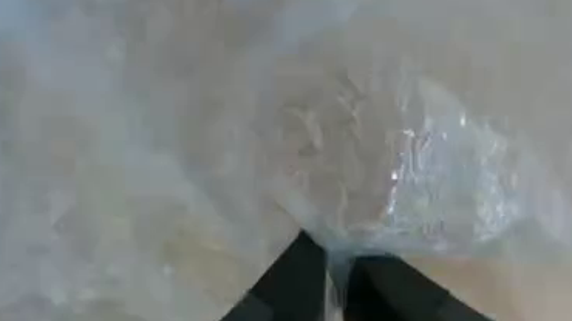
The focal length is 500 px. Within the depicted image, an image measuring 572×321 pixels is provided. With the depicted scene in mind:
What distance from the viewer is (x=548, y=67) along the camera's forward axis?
12.5 centimetres

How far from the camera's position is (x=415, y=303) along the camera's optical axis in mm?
71

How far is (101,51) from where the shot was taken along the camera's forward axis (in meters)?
0.147

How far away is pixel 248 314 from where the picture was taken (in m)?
0.067

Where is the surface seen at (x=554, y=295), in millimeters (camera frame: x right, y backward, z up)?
(67, -122, -34)

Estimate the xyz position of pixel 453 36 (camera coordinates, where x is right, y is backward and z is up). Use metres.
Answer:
(0.043, -0.128, 0.032)

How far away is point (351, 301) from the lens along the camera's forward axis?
9.1 centimetres

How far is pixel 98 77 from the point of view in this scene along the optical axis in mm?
147

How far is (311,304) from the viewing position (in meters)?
0.070

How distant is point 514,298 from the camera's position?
0.122 m

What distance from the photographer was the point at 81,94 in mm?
147
